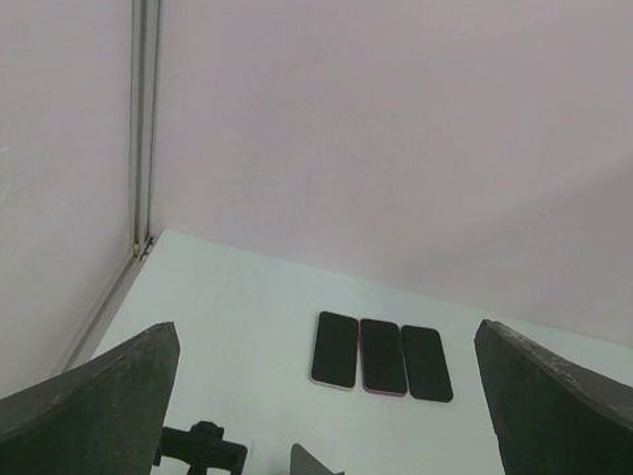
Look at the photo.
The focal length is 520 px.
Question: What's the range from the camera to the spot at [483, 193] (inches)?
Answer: Approx. 33.1 in

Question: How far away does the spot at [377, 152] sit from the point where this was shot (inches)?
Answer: Approx. 32.3 in

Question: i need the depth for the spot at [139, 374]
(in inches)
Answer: Approx. 4.7 in

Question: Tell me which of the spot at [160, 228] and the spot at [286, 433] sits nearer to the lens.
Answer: The spot at [286, 433]

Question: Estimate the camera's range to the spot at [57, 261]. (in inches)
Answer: Approx. 25.7 in

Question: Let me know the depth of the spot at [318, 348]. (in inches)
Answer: Approx. 31.7 in

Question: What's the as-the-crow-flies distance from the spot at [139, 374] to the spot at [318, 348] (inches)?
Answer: Approx. 27.7 in

